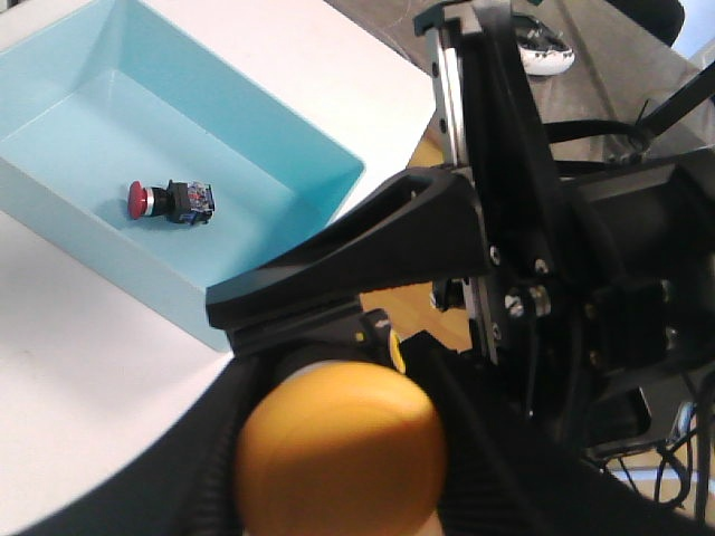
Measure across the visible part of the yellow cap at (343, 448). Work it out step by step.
Physical size ≈ 3.5 cm
Opposite edges: (238, 448), (444, 448)
Apparent size = 444 − 238 = 206 px
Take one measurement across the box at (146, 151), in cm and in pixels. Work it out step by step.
Physical size ≈ 24.8 cm
Opposite edges: (67, 251), (221, 59)
Apparent size = √((221 − 67)² + (251 − 59)²) = 246 px
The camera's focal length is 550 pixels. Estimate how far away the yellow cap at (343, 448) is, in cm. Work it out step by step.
Depth = focal length × physical size ÷ apparent size = 550 × 3.5 ÷ 206 = 9.3 cm
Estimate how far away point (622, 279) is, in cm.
13.7
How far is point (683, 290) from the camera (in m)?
0.146
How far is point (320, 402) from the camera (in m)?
0.092
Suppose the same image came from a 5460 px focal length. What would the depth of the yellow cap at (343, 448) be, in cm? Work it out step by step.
Depth = focal length × physical size ÷ apparent size = 5460 × 3.5 ÷ 206 = 92.8 cm
